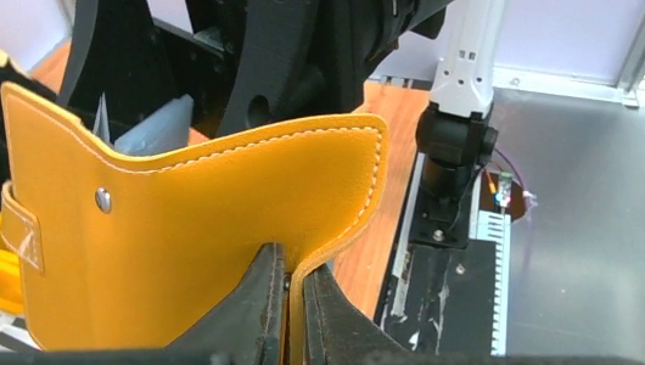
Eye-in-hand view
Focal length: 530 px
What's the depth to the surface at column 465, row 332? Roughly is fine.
556 millimetres
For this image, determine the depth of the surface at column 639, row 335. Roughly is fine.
555 millimetres
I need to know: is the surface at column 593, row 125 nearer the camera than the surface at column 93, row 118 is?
No
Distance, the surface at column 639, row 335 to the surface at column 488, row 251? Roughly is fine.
173 millimetres
